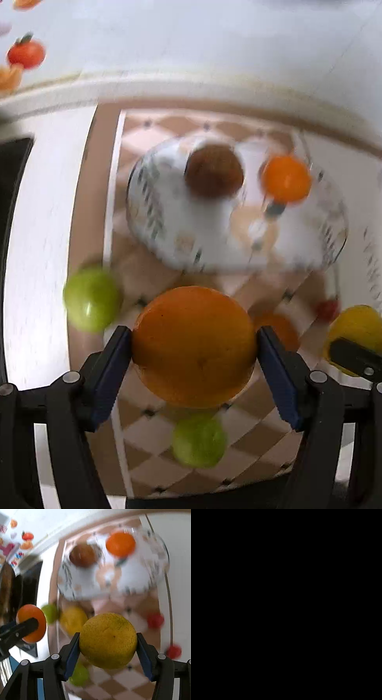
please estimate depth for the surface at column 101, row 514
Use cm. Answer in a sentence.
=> In this image, the depth of the surface at column 101, row 514 is roughly 26.6 cm.
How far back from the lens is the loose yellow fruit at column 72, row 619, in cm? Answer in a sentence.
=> The camera is separated from the loose yellow fruit at column 72, row 619 by 21.4 cm.
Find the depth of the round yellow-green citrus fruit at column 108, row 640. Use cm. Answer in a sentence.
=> The camera is separated from the round yellow-green citrus fruit at column 108, row 640 by 8.7 cm.
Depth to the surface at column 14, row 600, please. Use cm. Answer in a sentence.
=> The surface at column 14, row 600 sits 33.7 cm from the camera.
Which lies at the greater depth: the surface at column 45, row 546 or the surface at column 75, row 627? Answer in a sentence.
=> Measured from the camera, the farther of the surface at column 45, row 546 and the surface at column 75, row 627 is the surface at column 45, row 546.
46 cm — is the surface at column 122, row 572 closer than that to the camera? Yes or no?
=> Yes.
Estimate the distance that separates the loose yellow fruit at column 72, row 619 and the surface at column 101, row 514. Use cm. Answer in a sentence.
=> The actual distance between the loose yellow fruit at column 72, row 619 and the surface at column 101, row 514 is close to 32.3 cm.
